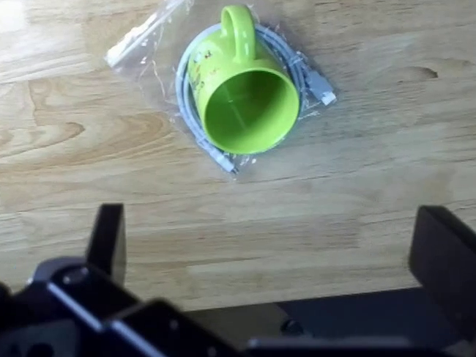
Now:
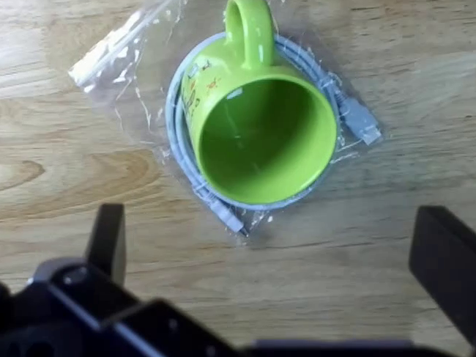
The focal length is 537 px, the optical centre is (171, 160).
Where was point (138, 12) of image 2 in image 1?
[155, 13]
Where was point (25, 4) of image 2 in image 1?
[68, 5]
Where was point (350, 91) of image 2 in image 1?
[313, 65]
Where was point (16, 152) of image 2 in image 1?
[62, 116]
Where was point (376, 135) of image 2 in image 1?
[332, 98]
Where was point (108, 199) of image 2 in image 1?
[131, 149]
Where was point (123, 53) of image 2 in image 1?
[144, 43]
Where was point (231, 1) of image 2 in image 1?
[225, 9]
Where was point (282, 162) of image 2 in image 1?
[263, 122]
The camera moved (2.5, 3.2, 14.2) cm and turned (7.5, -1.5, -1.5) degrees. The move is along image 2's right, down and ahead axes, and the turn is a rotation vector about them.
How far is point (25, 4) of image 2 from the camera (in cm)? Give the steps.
Match in image 1: (68, 5)
Lens distortion: small
Corrected for the turn = (68, 5) rotated by (-7.5, 1.5, 1.5) degrees = (88, 77)
Disparity in y = 77 - 4 = 73 px
Pixels from centre = 77 - 160 = -83 px
Depth = (focal length · move down - pixels from centre · move ahead) / disparity = (537 · 3.2 - (-83) · 14.2) / 73 = (1718.4 - (-1178.6)) / 73 = 2897 / 73 = 39.7 cm
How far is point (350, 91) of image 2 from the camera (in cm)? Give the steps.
Match in image 1: (313, 65)
Lens distortion: small
Corrected for the turn = (313, 65) rotated by (-7.5, 1.5, 1.5) degrees = (328, 140)
Disparity in y = 140 - 91 = 49 px
Pixels from centre = 140 - 160 = -20 px
Depth = (focal length · move down - pixels from centre · move ahead) / disparity = (537 · 3.2 - (-20) · 14.2) / 49 = (1718.4 - (-284)) / 49 = 2002.4 / 49 = 40.9 cm
